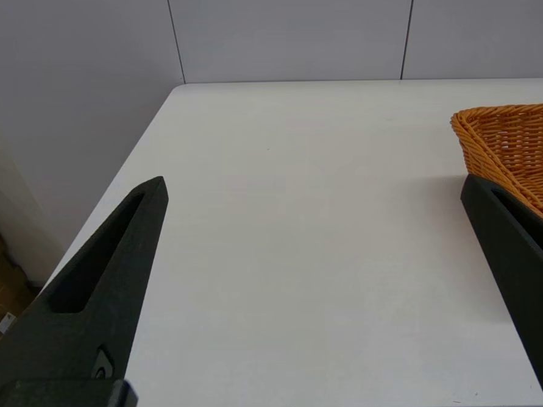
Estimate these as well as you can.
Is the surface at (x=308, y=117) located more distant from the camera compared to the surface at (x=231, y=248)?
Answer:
Yes
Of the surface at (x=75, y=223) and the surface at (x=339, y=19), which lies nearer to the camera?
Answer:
The surface at (x=339, y=19)
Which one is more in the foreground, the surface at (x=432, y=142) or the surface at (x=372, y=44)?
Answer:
The surface at (x=432, y=142)
